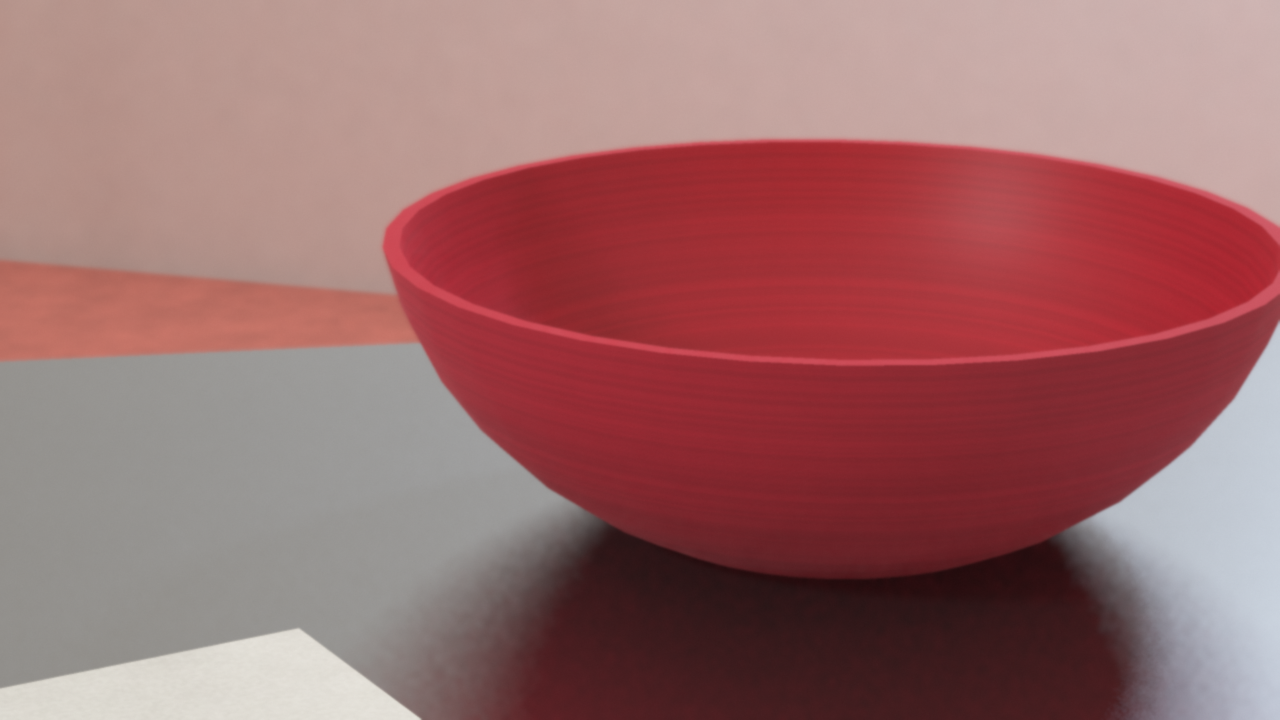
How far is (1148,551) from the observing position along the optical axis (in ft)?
1.80

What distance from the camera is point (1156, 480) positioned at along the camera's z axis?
585 millimetres

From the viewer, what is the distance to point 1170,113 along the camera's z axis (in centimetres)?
333.5

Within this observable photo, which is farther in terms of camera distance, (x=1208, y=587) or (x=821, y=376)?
(x=1208, y=587)

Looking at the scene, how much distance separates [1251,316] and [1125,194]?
3.78 inches

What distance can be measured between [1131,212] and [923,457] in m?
0.13

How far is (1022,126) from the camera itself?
3387 millimetres

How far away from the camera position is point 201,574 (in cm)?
53.4

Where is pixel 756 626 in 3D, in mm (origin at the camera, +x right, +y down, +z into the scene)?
(19, 44, 512)

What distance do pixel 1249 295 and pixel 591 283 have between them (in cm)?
12.9

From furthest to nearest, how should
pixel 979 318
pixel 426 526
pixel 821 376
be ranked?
pixel 979 318, pixel 426 526, pixel 821 376

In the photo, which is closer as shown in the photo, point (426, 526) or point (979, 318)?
point (426, 526)

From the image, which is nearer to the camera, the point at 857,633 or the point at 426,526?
the point at 857,633

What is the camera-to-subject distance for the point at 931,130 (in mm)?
3418

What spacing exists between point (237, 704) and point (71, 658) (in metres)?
0.14

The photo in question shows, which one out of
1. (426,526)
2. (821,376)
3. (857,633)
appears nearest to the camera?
(821,376)

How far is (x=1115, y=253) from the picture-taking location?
1.971ft

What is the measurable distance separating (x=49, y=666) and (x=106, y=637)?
0.01 meters

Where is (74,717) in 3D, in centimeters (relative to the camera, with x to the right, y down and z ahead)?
(-6.6, 4.2, 36.3)

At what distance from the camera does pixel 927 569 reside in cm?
52.8

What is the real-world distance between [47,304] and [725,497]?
10.483ft

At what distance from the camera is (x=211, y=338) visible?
3.48m

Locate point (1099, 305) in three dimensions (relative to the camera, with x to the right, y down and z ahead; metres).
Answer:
(0.088, -0.010, 0.599)
